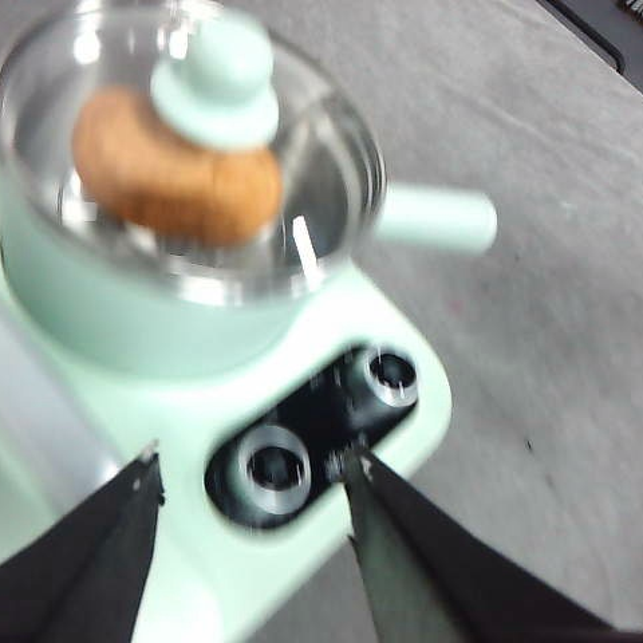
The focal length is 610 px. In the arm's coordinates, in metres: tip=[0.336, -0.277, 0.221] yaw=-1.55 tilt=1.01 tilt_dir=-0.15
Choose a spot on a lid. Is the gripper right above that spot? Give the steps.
Lid: pixel (89, 47)
Spot straight below the gripper: (178, 565)
Gap right in the image ~ -0.061 m
Gap up in the image ~ 0.183 m
Image right, in the arm's axes = (cos(yaw), sin(yaw)) = (cos(-1.55), sin(-1.55)) = (0.021, -1.000)
Image up, in the arm's axes = (-sin(yaw), cos(yaw)) = (1.000, 0.021)
Move = gap right * image right + gap up * image up = -0.061 * (0.021, -1.000) + 0.183 * (1.000, 0.021) = (0.182, 0.065) m
New position = tip + move = (0.336, -0.277) + (0.182, 0.065) = (0.518, -0.212) m
Distance to move = sqrt(0.182**2 + 0.065**2) = 0.193 m
Lined up (within 0.02 m)? 0.193 >= 0.02, so no
